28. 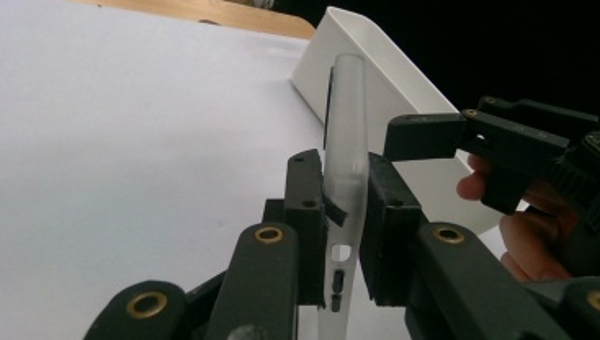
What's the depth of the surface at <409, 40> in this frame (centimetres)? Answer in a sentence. The z-distance from the camera to the surface at <409, 40> is 98.9 cm.
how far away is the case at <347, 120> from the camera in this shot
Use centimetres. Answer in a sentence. The case at <347, 120> appears at a camera distance of 9.6 cm.
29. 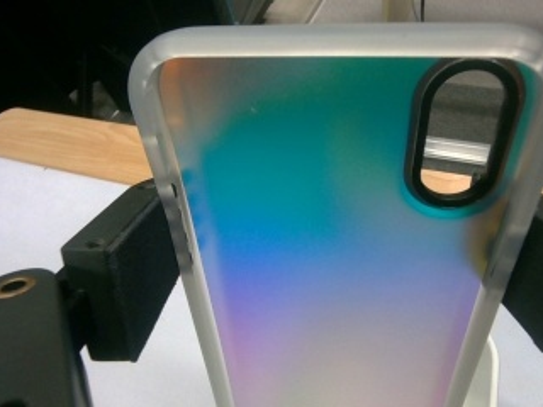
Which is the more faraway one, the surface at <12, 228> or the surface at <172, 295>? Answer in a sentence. Depth comparison of the surface at <12, 228> and the surface at <172, 295>: the farther is the surface at <12, 228>.
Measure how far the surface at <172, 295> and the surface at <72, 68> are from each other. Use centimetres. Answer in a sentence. Measured point to point, the surface at <172, 295> and the surface at <72, 68> are 145.5 cm apart.
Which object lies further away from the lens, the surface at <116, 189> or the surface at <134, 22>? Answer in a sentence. From the camera's viewpoint, the farther of the surface at <116, 189> and the surface at <134, 22> is the surface at <134, 22>.
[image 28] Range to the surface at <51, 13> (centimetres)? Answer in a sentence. Along the camera's viewing axis, the surface at <51, 13> is 29.1 cm out.
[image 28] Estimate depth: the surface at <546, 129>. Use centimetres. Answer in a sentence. The surface at <546, 129> has a depth from the camera of 17.8 cm.
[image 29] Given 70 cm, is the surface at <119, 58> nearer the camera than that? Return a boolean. false
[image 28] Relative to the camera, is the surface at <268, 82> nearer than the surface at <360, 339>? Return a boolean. false
